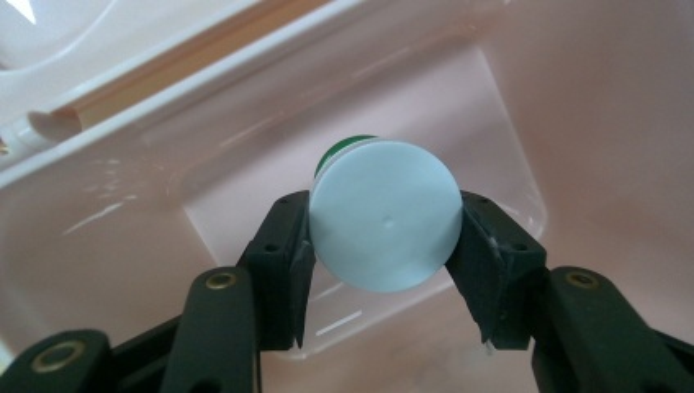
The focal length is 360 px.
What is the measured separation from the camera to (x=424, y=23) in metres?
0.20

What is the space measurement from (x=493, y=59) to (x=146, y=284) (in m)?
0.22

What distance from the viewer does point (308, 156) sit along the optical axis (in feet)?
0.70

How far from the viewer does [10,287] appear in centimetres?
10.3

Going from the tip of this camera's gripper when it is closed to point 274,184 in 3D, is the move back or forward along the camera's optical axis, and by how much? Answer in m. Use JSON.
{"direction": "forward", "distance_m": 0.102}

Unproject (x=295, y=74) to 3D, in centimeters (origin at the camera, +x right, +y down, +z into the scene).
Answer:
(-2.9, -6.9, 20.0)

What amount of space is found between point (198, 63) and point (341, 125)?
0.397ft

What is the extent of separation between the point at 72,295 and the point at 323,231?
0.10m

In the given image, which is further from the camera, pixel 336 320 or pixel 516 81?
pixel 336 320

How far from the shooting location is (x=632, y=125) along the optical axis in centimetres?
14.7

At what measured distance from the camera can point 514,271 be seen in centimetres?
7.2

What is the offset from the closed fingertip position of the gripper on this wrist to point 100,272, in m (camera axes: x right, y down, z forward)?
(-0.105, 0.022, 0.023)

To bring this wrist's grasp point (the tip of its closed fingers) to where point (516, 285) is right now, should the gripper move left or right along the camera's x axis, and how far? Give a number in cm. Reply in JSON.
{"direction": "right", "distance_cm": 2.5}

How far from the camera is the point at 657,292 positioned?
15.5 centimetres

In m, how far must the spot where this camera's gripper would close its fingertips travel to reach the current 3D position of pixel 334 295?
0.13

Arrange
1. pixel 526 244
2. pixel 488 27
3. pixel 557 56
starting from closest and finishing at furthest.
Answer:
pixel 526 244 < pixel 557 56 < pixel 488 27

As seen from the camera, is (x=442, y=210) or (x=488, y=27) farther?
(x=488, y=27)

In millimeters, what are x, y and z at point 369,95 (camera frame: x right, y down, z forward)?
(13, -60, 209)

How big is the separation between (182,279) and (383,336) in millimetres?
134

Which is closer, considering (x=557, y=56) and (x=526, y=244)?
(x=526, y=244)

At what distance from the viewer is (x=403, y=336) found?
23.7 cm

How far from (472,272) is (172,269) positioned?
0.15 meters

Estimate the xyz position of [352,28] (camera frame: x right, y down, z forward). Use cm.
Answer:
(0.3, -9.3, 19.7)

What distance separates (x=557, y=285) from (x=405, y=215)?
0.04 meters

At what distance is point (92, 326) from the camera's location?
122 millimetres

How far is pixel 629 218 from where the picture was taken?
166 millimetres

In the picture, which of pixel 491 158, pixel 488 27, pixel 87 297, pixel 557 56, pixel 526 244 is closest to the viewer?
pixel 526 244
